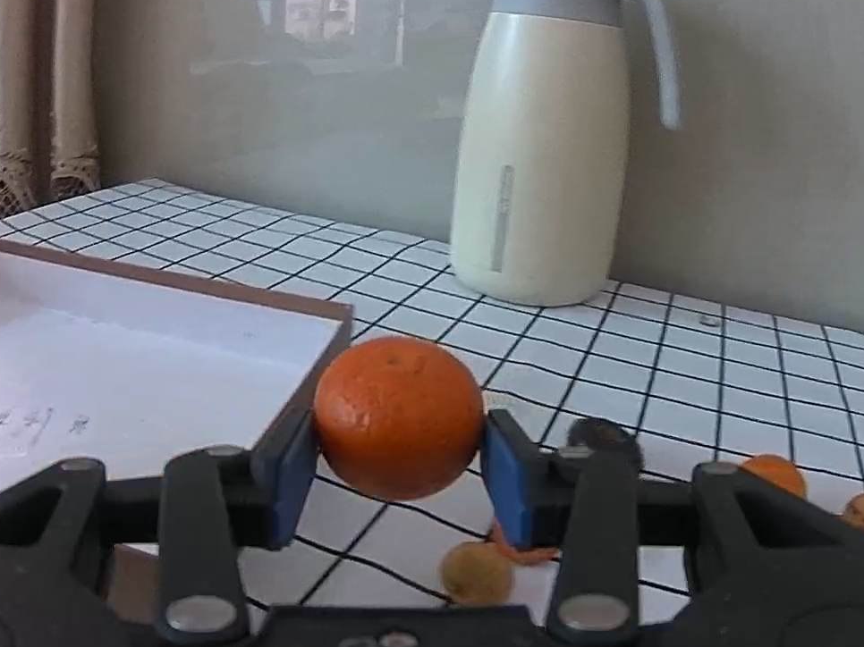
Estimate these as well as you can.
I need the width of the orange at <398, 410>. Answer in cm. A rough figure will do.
roughly 4 cm
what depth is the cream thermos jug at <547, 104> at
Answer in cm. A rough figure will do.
It's 45 cm away.
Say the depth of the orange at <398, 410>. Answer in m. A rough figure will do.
It's about 0.13 m away.
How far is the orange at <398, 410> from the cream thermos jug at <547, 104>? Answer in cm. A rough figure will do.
Straight line: 37 cm.
